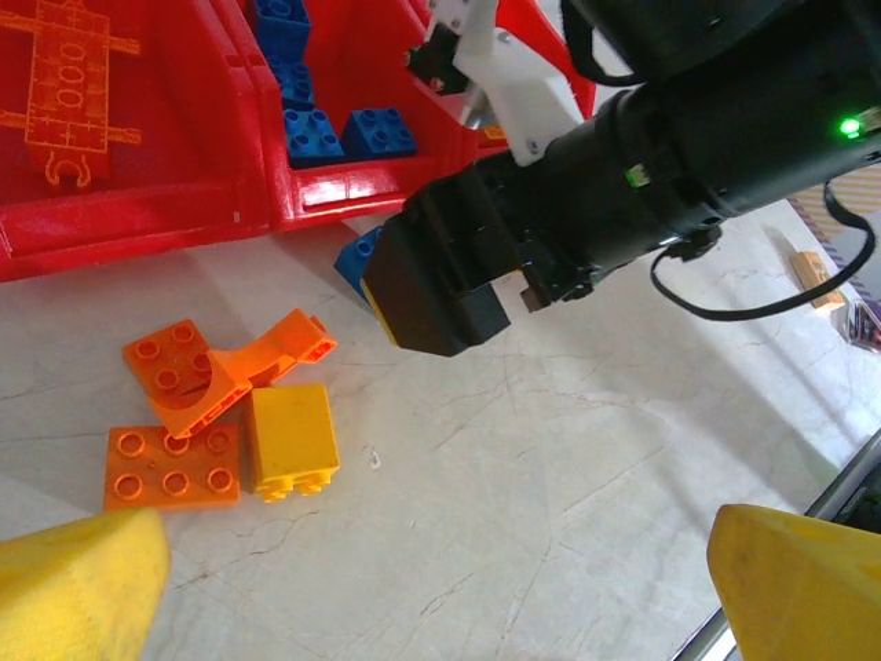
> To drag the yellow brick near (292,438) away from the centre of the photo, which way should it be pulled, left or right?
left
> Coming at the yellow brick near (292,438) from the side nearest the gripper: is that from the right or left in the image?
right
